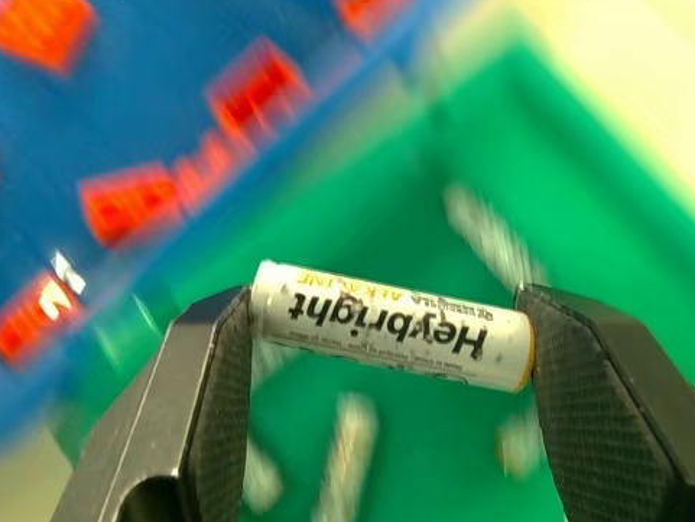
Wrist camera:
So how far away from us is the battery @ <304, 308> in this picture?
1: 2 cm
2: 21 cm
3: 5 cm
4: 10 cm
4
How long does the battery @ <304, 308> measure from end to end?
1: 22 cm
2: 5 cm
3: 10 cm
2
